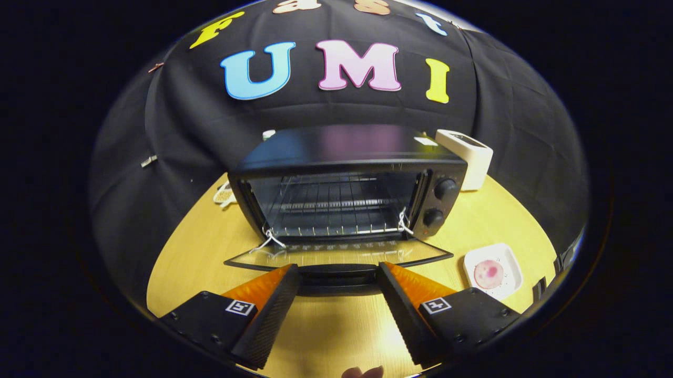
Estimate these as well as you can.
Input: Where along the depth axis is the white boxy appliance located at (468, 155), counting from the camera?
Output: 14.8 in
Input: Checking: how far is the spot at (391, 258) from my camera right now?
Output: 11.3 in
Input: Say which is more distant from the camera: the spot at (265, 114) or the spot at (454, 233).
Output: the spot at (265, 114)
